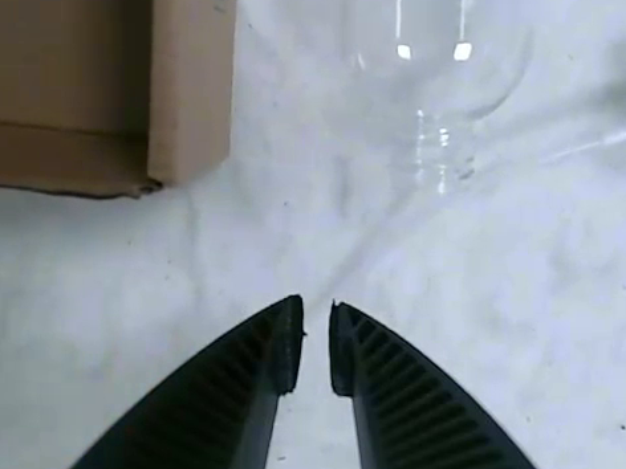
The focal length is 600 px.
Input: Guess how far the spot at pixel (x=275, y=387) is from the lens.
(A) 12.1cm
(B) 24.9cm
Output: A
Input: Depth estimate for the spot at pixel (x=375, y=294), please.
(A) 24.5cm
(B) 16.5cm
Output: B
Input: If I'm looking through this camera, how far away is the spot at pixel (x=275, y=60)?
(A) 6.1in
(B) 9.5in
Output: A
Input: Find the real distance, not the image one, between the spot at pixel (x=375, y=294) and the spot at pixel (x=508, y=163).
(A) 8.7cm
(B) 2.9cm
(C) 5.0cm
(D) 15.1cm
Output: C
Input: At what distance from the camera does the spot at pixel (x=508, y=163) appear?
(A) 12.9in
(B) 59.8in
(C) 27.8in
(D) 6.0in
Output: D
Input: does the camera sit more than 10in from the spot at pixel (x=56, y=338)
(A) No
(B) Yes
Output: A
